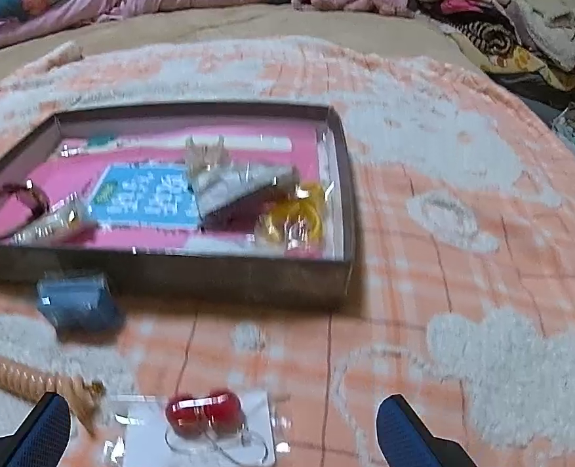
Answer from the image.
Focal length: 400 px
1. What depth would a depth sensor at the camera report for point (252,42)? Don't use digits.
seventy-five centimetres
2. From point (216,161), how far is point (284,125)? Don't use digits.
eleven centimetres
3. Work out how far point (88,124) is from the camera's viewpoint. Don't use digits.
thirty-nine centimetres
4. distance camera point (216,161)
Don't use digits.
thirty-one centimetres
